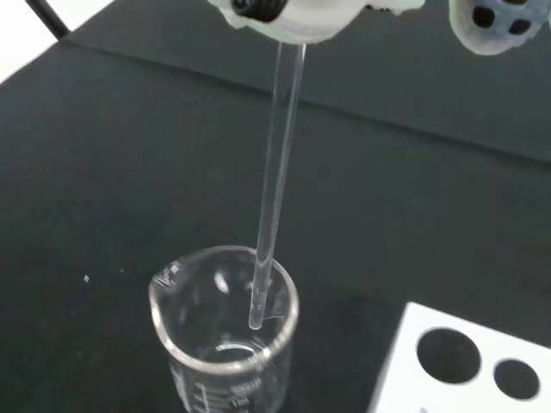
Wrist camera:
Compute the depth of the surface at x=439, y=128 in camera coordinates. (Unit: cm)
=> 48.2 cm
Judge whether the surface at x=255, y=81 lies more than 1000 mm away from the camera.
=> nope
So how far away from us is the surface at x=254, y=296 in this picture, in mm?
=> 281 mm
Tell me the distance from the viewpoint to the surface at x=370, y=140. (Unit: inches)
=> 18.5 in
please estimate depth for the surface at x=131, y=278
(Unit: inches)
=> 14.5 in
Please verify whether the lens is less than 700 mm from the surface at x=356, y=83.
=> yep
